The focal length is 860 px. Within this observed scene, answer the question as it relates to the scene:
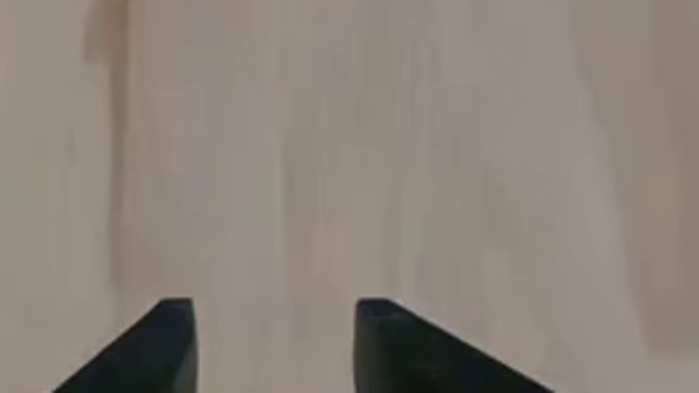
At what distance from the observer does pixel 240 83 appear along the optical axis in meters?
0.257

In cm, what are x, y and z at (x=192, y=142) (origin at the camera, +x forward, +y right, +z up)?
(24.6, -4.6, 1.6)

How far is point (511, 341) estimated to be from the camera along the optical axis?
0.238 m

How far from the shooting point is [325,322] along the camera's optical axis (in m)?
0.231

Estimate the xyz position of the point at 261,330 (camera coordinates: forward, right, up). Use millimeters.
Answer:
(226, -24, -35)

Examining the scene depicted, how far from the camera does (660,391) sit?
0.240 m

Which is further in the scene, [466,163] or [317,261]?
[466,163]

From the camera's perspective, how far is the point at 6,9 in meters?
0.254

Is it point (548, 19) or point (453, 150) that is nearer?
point (453, 150)

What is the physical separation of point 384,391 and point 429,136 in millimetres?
171

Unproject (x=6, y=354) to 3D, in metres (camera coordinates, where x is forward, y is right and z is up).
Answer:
(0.210, -0.088, -0.041)

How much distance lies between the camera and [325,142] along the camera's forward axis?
9.98 inches

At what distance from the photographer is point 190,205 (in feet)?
0.779

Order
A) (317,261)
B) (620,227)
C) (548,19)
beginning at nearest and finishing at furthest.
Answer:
(317,261) < (620,227) < (548,19)

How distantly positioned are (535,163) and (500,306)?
4.6 centimetres

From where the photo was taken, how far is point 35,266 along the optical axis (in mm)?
221

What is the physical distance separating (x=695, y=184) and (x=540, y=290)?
60 mm

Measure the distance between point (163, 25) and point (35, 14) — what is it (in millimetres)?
40

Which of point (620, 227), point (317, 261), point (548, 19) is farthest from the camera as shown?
point (548, 19)

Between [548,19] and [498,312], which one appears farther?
[548,19]

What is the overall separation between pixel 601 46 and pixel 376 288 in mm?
111

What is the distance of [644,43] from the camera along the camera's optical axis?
0.288m

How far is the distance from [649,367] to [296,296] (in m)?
0.093
